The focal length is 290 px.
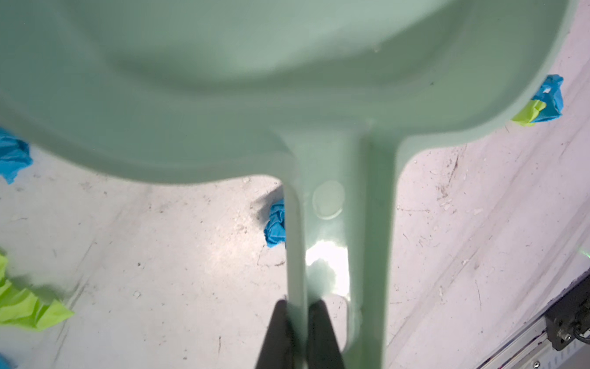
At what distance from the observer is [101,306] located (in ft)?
0.586

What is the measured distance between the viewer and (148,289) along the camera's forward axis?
0.184 meters

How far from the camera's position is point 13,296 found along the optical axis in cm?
15.4

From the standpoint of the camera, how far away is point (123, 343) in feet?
0.633

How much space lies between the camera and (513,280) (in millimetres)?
305

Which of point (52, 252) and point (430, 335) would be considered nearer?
point (52, 252)

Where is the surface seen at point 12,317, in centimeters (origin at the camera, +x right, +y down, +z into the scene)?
(-13.6, 5.9, 15.3)

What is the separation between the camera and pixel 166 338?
0.660ft

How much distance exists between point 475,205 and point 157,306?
24.7 centimetres

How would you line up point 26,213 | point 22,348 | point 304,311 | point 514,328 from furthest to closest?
point 514,328 → point 22,348 → point 26,213 → point 304,311

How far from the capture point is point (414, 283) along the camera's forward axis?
10.15 inches

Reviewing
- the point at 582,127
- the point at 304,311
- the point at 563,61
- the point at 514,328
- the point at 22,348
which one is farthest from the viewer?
the point at 514,328

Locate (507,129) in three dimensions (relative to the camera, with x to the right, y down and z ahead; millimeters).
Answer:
(168, -42, 226)

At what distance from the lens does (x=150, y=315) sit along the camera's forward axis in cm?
19.1

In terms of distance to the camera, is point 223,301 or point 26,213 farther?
point 223,301

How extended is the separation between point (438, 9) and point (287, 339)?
0.337 feet

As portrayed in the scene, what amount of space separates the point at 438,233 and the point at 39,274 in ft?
0.864

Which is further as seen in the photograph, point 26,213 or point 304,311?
point 26,213

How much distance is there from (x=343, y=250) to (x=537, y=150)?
0.257 meters

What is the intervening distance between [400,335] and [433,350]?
2.17 inches

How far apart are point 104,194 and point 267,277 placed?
109mm

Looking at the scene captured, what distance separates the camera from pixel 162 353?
205 millimetres

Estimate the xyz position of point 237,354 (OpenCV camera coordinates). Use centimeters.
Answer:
(-4.1, 11.1, 22.5)
